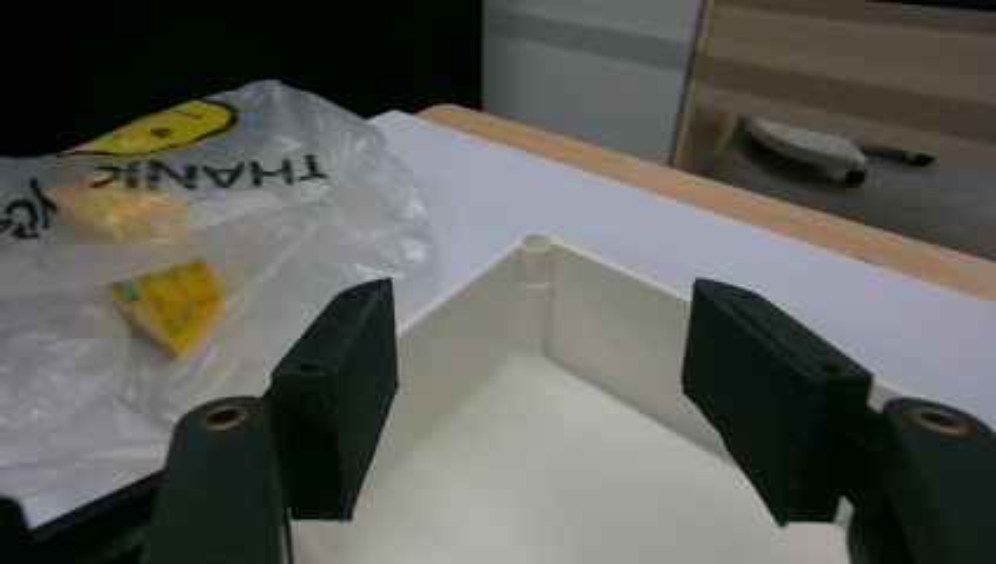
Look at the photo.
How wide does the hand have to open to take the yellow packet in meters? A rough figure will do. Answer in JSON. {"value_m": 0.06}
